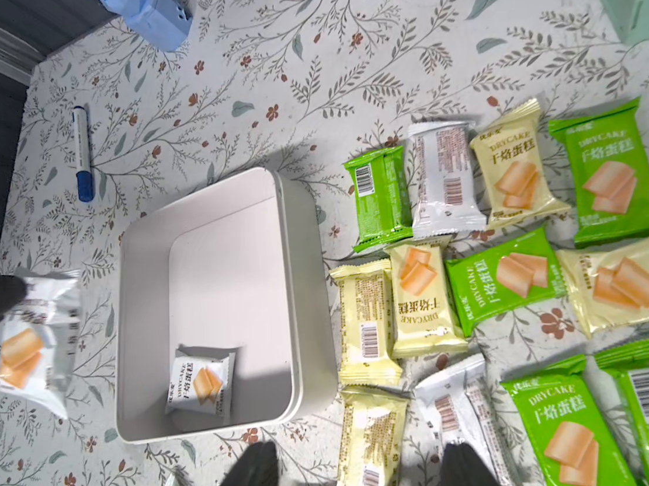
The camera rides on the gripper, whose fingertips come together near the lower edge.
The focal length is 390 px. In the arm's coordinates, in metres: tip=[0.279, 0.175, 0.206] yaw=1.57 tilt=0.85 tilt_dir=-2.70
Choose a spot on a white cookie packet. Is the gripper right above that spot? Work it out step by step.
White cookie packet: at (198, 373)
Going straight down, the gripper lands at: (490, 400)
Error right in the picture ≈ -0.253 m
Error up in the picture ≈ 0.012 m
Picture right, in the arm's axes = (cos(yaw), sin(yaw)) = (cos(1.57), sin(1.57)) = (0.001, 1.000)
Picture up, in the arm's axes = (-sin(yaw), cos(yaw)) = (-1.000, 0.001)
Move = error right × picture right + error up × picture up = -0.253 × (0.001, 1.000) + 0.012 × (-1.000, 0.001) = (-0.012, -0.253) m
New position = tip + move = (0.279, 0.175) + (-0.012, -0.253) = (0.267, -0.078) m
Distance to move = √((-0.012)² + (-0.253)²) = 0.253 m
Lined up (within 0.02 m)? 0.253 ≥ 0.02, so no
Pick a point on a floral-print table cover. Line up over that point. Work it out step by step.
Floral-print table cover: at (393, 9)
Going straight down, the gripper lands at: (490, 400)
Error right in the picture ≈ -0.063 m
Error up in the picture ≈ 0.325 m
Picture right, in the arm's axes = (cos(yaw), sin(yaw)) = (cos(1.57), sin(1.57)) = (0.001, 1.000)
Picture up, in the arm's axes = (-sin(yaw), cos(yaw)) = (-1.000, 0.001)
Move = error right × picture right + error up × picture up = -0.063 × (0.001, 1.000) + 0.325 × (-1.000, 0.001) = (-0.325, -0.063) m
New position = tip + move = (0.279, 0.175) + (-0.325, -0.063) = (-0.046, 0.112) m
Distance to move = √((-0.325)² + (-0.063)²) = 0.331 m
Already lined up (within 0.02 m)? 0.331 ≥ 0.02, so no
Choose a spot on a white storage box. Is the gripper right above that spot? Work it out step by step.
White storage box: at (222, 279)
Going straight down, the gripper lands at: (490, 400)
Error right in the picture ≈ -0.248 m
Error up in the picture ≈ 0.095 m
Picture right, in the arm's axes = (cos(yaw), sin(yaw)) = (cos(1.57), sin(1.57)) = (0.001, 1.000)
Picture up, in the arm's axes = (-sin(yaw), cos(yaw)) = (-1.000, 0.001)
Move = error right × picture right + error up × picture up = -0.248 × (0.001, 1.000) + 0.095 × (-1.000, 0.001) = (-0.095, -0.248) m
New position = tip + move = (0.279, 0.175) + (-0.095, -0.248) = (0.184, -0.073) m
Distance to move = √((-0.095)² + (-0.248)²) = 0.266 m
Lined up (within 0.02 m)? 0.266 ≥ 0.02, so no
